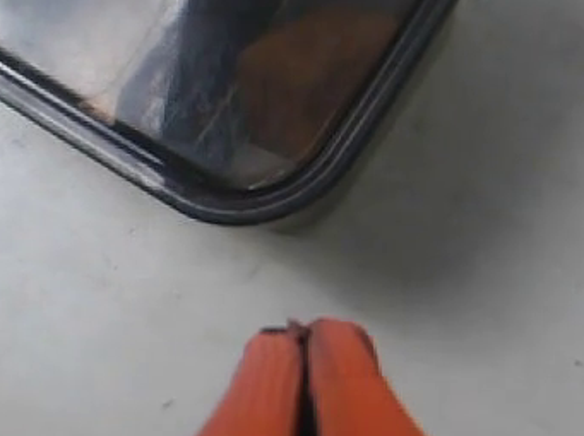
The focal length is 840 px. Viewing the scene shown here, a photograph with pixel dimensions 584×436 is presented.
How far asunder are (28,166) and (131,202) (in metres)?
0.051

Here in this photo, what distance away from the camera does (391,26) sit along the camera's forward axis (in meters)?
0.263

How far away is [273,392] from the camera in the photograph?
96mm

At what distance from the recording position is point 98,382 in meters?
0.322

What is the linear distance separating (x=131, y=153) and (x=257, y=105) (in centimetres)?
4.4

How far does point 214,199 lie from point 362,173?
0.079 meters

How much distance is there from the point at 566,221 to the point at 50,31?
0.626 ft

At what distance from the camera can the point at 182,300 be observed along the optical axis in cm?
32.3

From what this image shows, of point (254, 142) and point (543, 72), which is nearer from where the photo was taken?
point (254, 142)

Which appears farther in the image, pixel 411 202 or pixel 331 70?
pixel 411 202

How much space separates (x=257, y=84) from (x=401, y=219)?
80 millimetres

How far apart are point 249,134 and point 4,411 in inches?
5.94

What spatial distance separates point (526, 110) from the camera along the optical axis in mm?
311

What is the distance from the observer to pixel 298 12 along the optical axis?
0.273 meters

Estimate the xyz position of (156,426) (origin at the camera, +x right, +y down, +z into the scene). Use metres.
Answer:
(-0.049, 0.075, 0.313)

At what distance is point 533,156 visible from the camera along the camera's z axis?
0.306 metres

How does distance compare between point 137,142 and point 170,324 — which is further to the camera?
point 170,324

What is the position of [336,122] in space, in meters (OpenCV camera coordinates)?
(0.014, -0.029, 0.257)

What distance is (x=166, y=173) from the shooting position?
0.267 metres

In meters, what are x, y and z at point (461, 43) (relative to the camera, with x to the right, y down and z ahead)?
(0.066, -0.068, 0.324)

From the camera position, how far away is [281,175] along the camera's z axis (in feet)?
0.839
